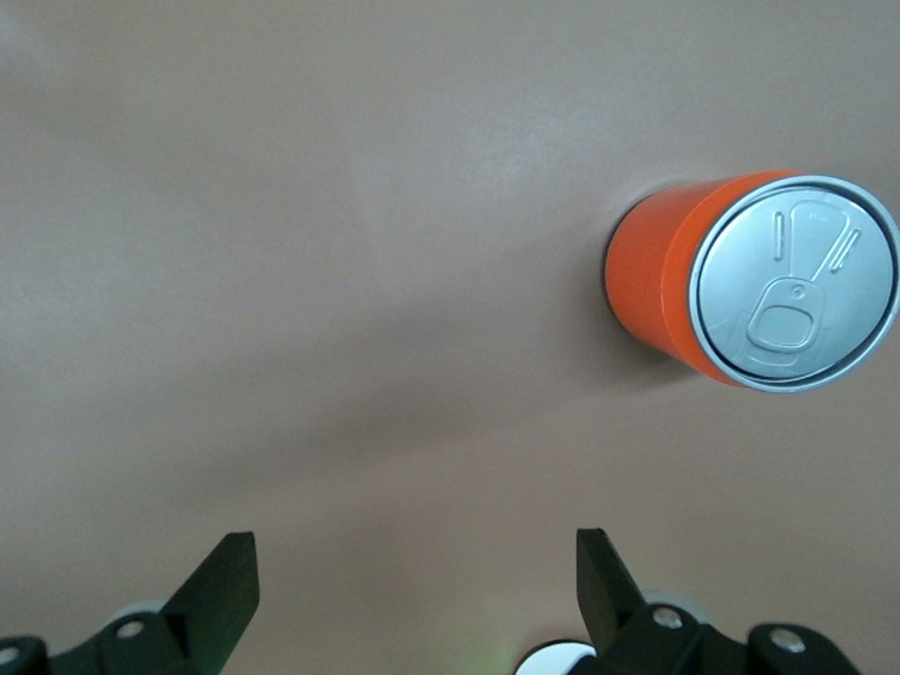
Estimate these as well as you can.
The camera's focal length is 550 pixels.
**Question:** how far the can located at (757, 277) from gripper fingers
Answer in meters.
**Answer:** 0.360 m

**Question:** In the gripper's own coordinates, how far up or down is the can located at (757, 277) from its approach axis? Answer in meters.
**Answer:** up by 0.078 m

